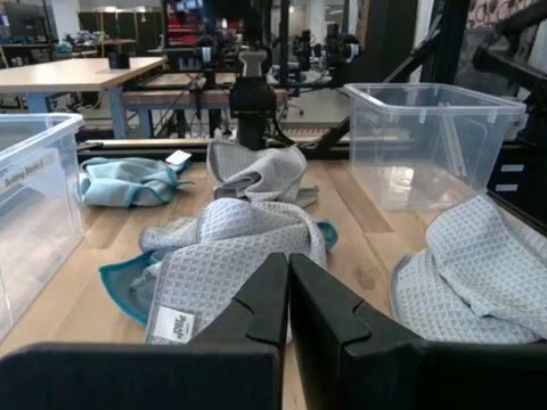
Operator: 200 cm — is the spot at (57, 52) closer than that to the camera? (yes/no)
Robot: No.
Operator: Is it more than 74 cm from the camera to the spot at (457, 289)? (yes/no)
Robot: No.
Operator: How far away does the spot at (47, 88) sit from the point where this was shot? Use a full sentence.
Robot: The distance between the lens and the spot at (47, 88) is 133.4 cm.
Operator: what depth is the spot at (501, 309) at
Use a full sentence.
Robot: The camera's distance to the spot at (501, 309) comes out to 30.1 cm.
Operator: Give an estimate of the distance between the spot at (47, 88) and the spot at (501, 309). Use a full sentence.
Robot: Measured point to point, the spot at (47, 88) and the spot at (501, 309) are 154.7 cm apart.
